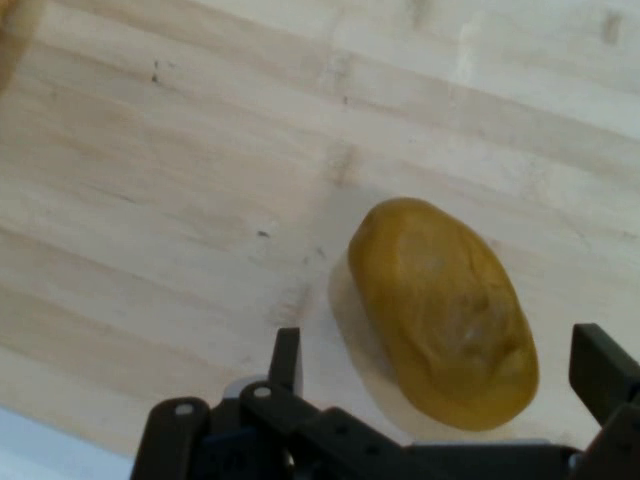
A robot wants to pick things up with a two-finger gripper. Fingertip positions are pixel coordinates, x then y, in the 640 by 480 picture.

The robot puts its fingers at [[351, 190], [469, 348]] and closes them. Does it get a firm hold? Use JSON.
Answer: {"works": false, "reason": "finger_hits_object"}

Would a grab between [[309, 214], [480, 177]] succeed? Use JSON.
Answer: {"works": false, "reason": "slips"}

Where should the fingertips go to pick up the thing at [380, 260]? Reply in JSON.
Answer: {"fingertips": [[346, 344], [520, 280]]}

